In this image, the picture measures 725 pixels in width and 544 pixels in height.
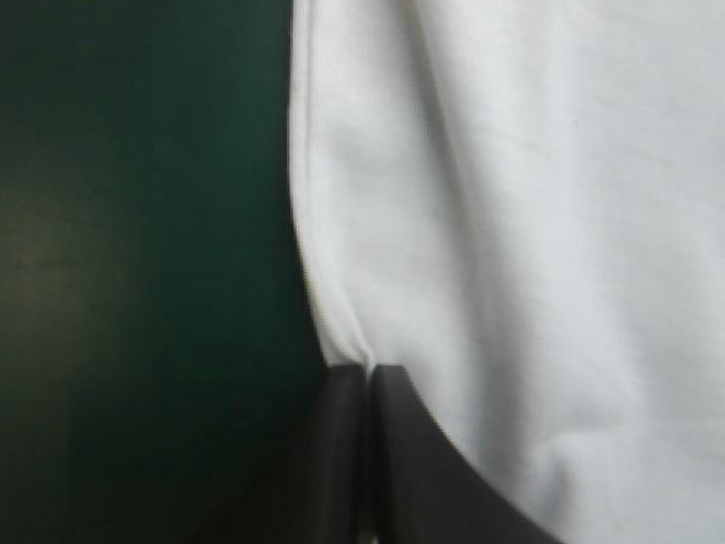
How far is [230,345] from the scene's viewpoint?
0.377 feet

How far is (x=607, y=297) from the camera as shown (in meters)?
0.128

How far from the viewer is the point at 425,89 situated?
117mm

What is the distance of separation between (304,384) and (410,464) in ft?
0.130

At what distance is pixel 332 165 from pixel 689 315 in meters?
0.082

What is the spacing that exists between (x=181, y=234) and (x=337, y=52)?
4.4cm

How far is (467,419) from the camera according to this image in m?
0.125

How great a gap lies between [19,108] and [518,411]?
10.8 centimetres

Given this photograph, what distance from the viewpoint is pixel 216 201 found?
110mm

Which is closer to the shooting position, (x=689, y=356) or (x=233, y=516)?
(x=233, y=516)

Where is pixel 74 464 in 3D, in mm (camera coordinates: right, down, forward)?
(-53, 36, 116)

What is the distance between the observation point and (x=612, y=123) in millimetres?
127

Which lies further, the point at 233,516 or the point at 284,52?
the point at 284,52

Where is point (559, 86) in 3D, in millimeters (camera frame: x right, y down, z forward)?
(40, -38, 124)

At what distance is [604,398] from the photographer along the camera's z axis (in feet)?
0.416

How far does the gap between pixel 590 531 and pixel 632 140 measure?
81mm

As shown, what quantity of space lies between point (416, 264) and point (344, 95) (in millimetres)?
36

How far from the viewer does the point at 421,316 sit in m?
0.122

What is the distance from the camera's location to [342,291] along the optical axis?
0.385 feet

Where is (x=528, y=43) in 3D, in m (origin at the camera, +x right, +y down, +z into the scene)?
(0.033, -0.046, 0.120)
